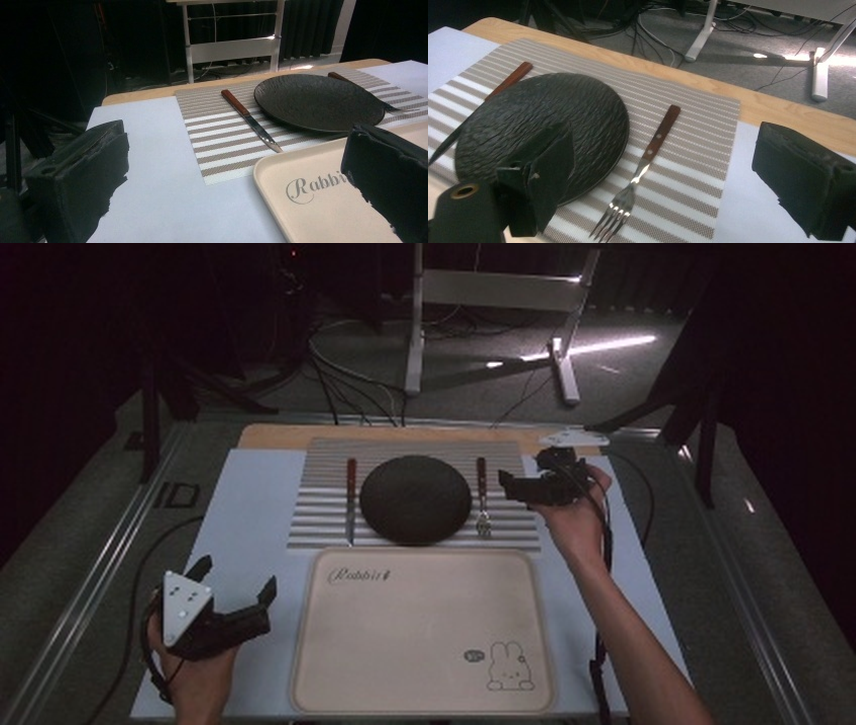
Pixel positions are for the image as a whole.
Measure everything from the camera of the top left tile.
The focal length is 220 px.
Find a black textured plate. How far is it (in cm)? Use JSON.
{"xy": [318, 101], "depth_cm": 39.6}
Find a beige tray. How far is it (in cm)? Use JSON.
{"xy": [323, 203], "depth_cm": 22.8}
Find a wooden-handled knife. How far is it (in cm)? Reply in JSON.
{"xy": [249, 120], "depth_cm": 35.8}
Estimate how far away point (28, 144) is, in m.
1.193
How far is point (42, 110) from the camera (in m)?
1.287
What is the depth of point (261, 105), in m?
0.363
